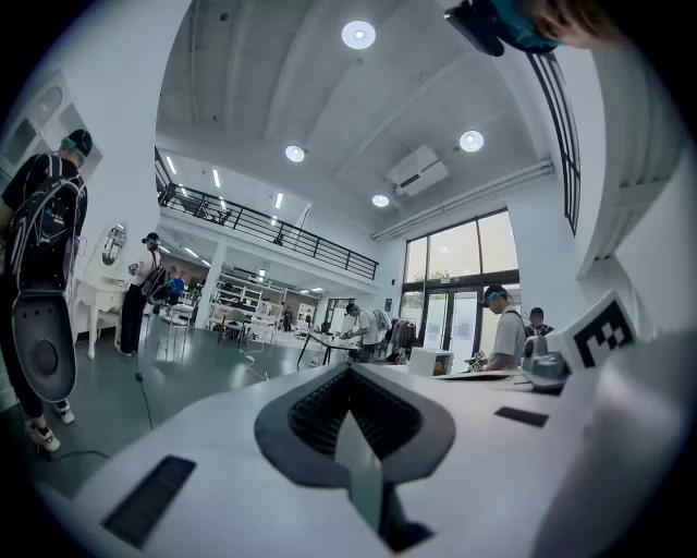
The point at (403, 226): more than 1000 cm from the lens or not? No.
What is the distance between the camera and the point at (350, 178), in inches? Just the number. 216.7
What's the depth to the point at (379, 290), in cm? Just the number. 656.1
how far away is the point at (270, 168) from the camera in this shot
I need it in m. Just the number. 5.017
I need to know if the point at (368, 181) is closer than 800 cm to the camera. Yes.
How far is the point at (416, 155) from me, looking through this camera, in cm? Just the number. 381.1
